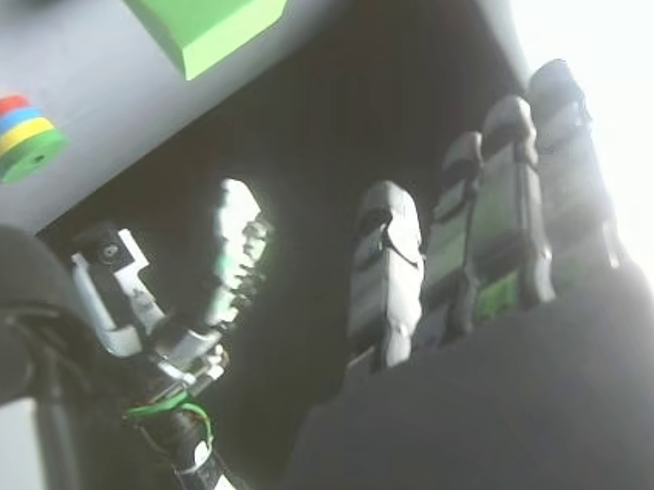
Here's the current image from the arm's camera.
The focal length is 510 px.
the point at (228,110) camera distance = 945 mm.
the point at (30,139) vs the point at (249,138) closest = The point at (30,139).
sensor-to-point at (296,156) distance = 936 mm.
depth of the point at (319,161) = 927 mm.
